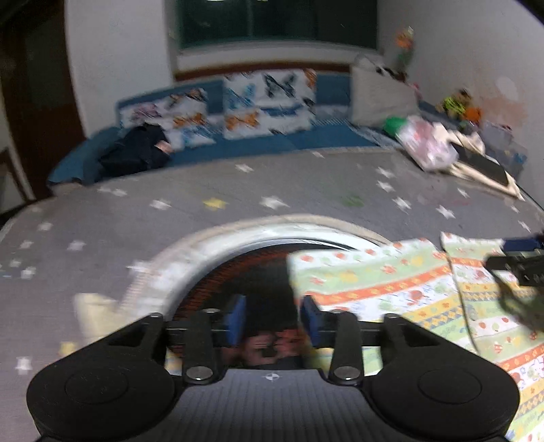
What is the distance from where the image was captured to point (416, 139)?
399 millimetres

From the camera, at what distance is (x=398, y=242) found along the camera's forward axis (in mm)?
257

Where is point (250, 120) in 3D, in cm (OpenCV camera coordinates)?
(-14.9, -74.9, 147.0)

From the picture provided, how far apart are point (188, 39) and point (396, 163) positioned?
2416 mm

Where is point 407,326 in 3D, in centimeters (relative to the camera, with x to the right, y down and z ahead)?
(5.3, 3.4, 8.6)

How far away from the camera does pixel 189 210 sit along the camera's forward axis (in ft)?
1.041

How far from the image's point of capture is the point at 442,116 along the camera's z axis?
1392 mm

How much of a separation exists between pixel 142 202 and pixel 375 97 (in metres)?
1.771

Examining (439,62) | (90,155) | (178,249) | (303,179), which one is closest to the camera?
(178,249)

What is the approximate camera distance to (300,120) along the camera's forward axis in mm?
1514

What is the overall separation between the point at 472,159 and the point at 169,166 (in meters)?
1.253

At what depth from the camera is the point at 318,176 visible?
1.225 feet

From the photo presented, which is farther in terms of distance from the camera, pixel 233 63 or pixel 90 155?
pixel 233 63

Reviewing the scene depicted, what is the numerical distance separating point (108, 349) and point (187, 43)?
264.2cm

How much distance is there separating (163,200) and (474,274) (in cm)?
41.1

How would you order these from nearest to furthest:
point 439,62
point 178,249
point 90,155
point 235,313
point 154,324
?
1. point 154,324
2. point 235,313
3. point 178,249
4. point 90,155
5. point 439,62

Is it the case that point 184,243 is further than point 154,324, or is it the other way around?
point 184,243

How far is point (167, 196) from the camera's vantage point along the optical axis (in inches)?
13.77

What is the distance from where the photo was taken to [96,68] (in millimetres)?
1161

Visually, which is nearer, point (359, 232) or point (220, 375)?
point (220, 375)

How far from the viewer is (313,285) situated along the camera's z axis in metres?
0.219

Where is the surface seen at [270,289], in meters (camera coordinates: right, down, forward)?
(-0.003, 0.045, 0.224)

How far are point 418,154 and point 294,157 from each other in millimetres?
236
